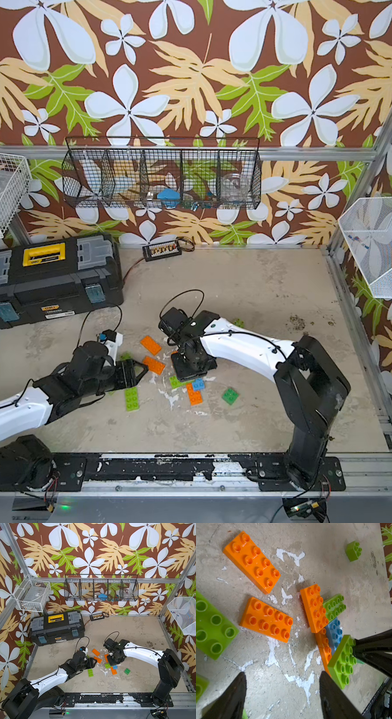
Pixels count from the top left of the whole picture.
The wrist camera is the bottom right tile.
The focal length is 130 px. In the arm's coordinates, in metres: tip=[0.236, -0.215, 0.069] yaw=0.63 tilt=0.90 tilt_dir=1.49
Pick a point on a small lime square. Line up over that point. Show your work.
Small lime square: at (354, 550)
Going straight down, the gripper lands at: (250, 663)
Offset right in the image ≈ 0.238 m
Offset up in the image ≈ 0.204 m
Image right, in the arm's axes = (cos(yaw), sin(yaw)) = (cos(0.63), sin(0.63)) = (0.808, 0.589)
Image up, in the arm's axes = (-sin(yaw), cos(yaw)) = (-0.589, 0.808)
Move = offset right · image right + offset up · image up = 0.238 · (0.808, 0.589) + 0.204 · (-0.589, 0.808) = (0.072, 0.305) m
Target = tip + move = (0.236, -0.215) + (0.072, 0.305) = (0.308, 0.090) m
Length of the move = √(0.072² + 0.305²) = 0.313 m
Lined up before moving (within 0.02 m)? 0.313 ≥ 0.02, so no
